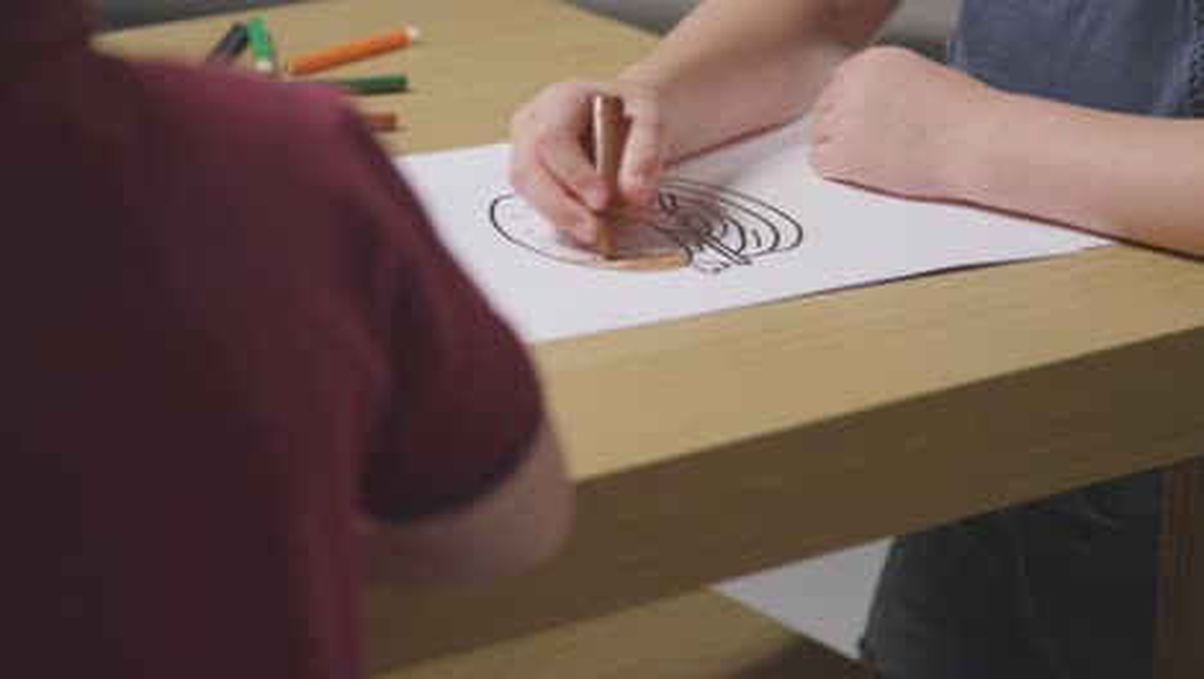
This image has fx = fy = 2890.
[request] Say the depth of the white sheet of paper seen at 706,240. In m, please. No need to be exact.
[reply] 1.54 m
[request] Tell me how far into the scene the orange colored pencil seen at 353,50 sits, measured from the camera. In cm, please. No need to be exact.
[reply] 188 cm
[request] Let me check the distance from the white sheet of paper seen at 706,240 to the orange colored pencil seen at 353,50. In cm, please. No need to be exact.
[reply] 42 cm
